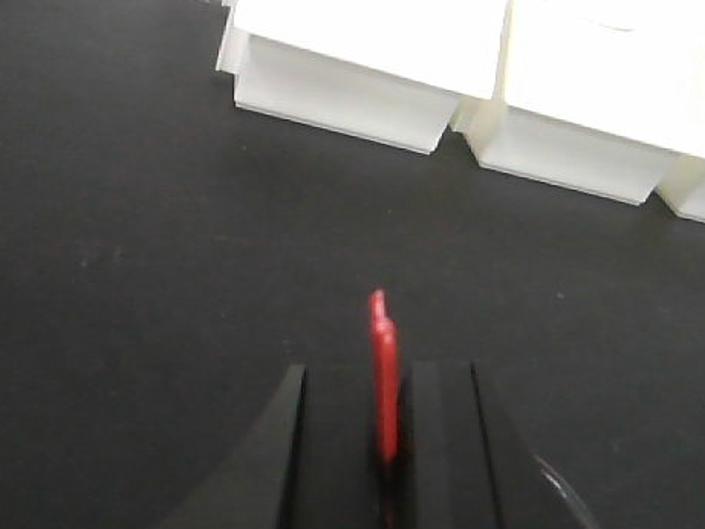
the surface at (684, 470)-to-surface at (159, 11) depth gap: 22.6 cm
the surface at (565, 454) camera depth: 29.3 cm
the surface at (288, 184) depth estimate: 39.3 cm
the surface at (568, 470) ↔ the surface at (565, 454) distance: 0.7 cm
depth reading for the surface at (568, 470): 28.7 cm
